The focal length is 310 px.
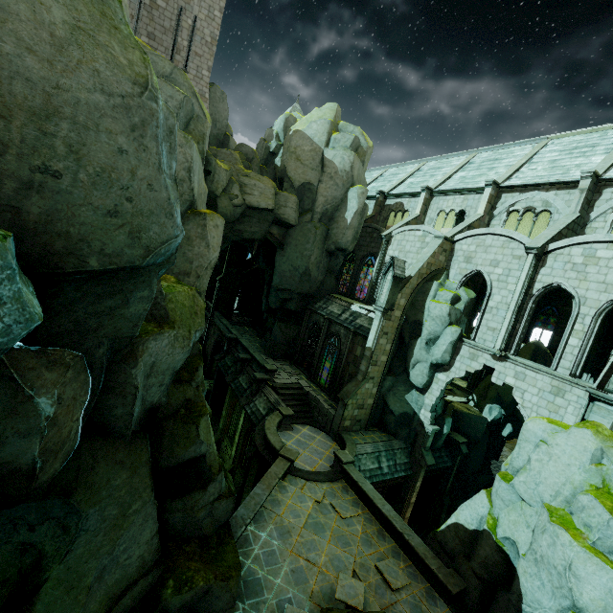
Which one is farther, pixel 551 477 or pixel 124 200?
pixel 551 477

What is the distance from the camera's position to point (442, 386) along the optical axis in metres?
20.8

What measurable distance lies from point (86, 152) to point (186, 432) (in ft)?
27.9

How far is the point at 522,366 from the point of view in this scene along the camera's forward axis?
17047mm

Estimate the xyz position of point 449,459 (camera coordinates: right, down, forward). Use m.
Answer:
(11.34, 12.09, 24.27)

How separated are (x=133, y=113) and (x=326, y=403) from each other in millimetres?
21202

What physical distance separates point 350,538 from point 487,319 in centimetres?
1453

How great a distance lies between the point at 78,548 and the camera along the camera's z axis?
750 centimetres

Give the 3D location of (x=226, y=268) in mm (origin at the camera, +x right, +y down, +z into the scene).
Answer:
(-10128, -4791, 38812)

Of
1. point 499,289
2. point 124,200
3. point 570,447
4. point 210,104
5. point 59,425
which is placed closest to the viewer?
point 124,200

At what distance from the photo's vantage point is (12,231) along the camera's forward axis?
439 cm

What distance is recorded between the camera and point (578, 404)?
14828 millimetres

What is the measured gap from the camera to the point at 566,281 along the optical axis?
16203 mm

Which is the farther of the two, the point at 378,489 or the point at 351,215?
the point at 351,215

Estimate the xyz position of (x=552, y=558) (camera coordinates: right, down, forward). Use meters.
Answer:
(7.38, 7.58, 9.20)

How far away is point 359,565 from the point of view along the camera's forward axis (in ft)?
40.9

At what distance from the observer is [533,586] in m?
9.64

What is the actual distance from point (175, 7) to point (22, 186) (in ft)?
81.1

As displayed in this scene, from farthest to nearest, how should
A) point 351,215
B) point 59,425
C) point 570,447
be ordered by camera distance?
1. point 351,215
2. point 570,447
3. point 59,425

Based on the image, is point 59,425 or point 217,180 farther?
point 217,180

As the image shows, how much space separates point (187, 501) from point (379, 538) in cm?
926

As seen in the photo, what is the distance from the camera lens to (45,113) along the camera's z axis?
4027 mm

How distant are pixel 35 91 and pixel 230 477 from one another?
13305 millimetres
